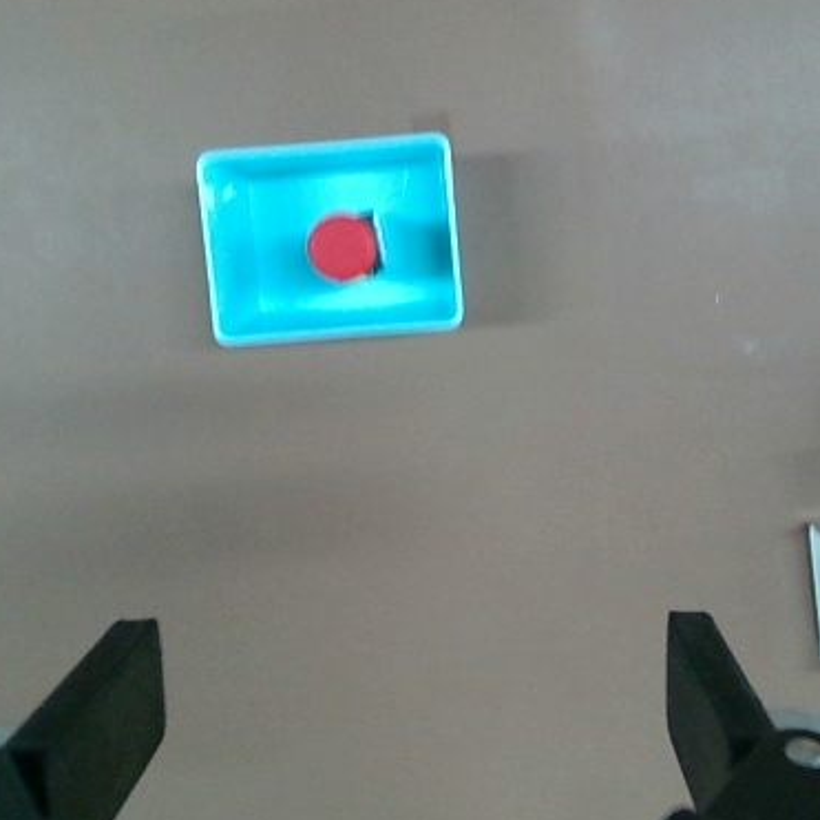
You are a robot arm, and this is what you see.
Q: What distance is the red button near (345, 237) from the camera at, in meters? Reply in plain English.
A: Seen from the camera, the red button near (345, 237) lies at a depth of 0.482 meters.
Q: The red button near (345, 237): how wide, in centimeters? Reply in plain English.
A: The width across the red button near (345, 237) works out to 4.0 centimeters.
